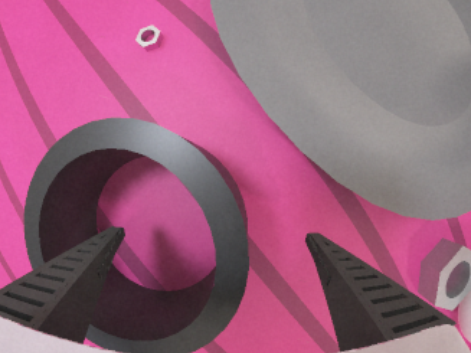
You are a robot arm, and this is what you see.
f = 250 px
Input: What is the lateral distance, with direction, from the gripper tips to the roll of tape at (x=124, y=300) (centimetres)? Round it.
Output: left 5
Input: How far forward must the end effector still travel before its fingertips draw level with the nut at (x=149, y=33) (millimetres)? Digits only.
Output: 61
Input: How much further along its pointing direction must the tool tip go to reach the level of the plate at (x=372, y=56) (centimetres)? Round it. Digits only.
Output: 4
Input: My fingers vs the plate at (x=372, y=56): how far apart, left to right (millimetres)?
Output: right 85
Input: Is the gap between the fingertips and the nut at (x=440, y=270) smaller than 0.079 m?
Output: No.
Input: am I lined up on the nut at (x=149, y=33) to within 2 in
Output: No.
